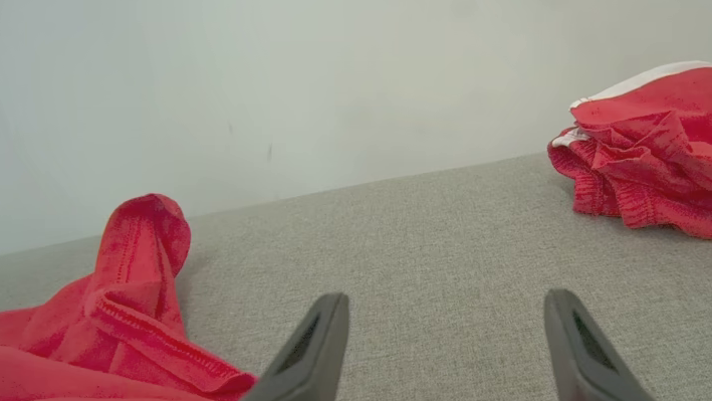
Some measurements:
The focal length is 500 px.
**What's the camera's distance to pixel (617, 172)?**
~0.268 metres.

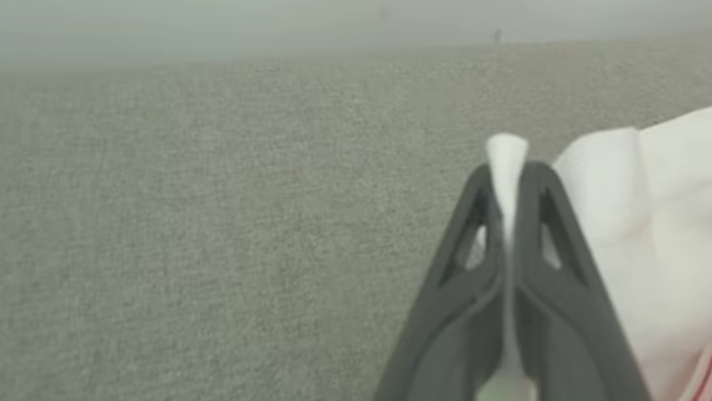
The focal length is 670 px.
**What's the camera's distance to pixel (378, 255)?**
~0.229 metres.

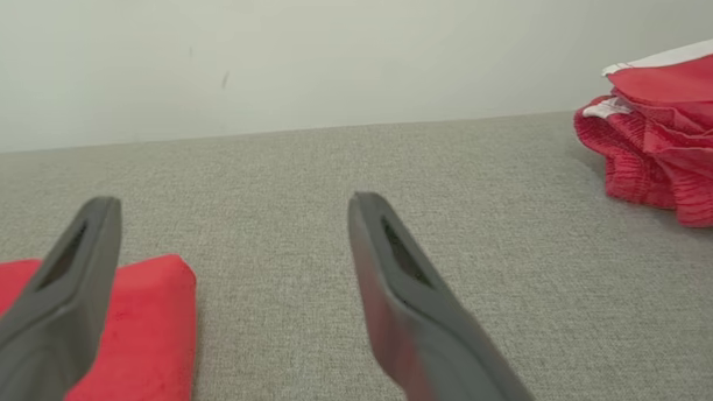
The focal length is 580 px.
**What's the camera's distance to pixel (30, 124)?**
~0.632 metres.

